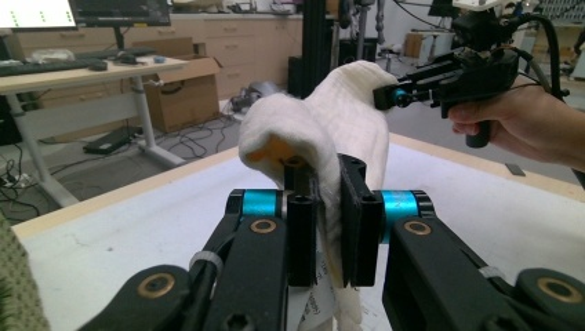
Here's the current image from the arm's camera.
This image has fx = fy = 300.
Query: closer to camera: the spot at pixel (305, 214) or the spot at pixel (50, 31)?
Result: the spot at pixel (305, 214)
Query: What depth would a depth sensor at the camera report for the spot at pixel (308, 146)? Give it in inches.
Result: about 3.9in
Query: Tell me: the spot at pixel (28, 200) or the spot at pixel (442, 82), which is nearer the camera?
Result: the spot at pixel (442, 82)
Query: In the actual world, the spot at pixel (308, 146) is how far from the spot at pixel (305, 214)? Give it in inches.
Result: about 1.1in
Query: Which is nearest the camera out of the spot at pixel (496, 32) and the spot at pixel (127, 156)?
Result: the spot at pixel (496, 32)
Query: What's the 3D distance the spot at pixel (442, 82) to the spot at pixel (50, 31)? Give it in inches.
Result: about 68.4in
